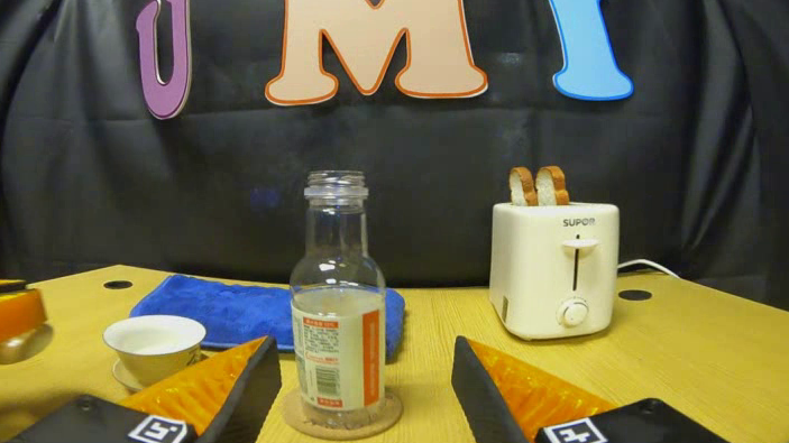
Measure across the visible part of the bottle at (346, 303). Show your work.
True size: about 6.0 cm
Endpoints: (292, 305), (386, 303)
Size in pixels = sqrt((386 - 292)^2 + (305 - 303)^2) = 94 px
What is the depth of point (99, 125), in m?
0.620
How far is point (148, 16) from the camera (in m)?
0.593
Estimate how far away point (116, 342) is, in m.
0.210
